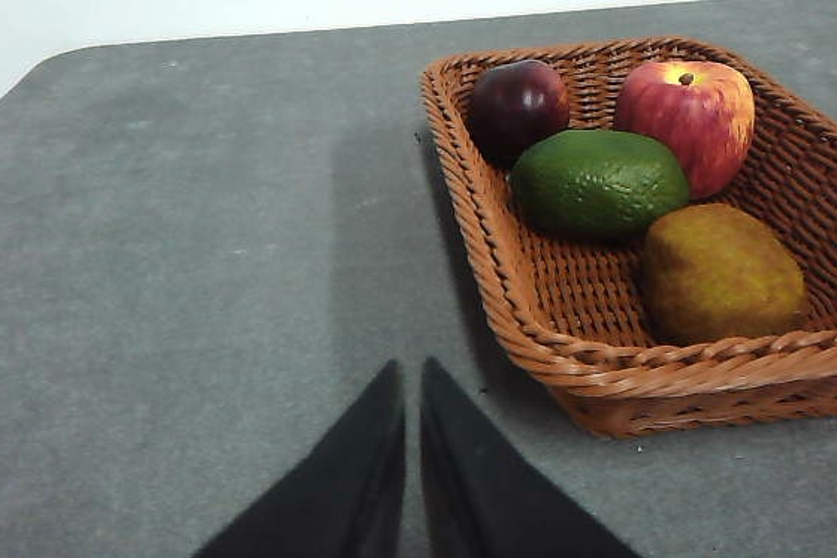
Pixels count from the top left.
farther object (the dark red fruit at <517, 106> | the yellow-brown fruit at <724, 273>):
The dark red fruit.
breadth of the green fruit at <600, 180>:
5.5 cm.
true length of the green fruit at <600, 180>:
8.5 cm.
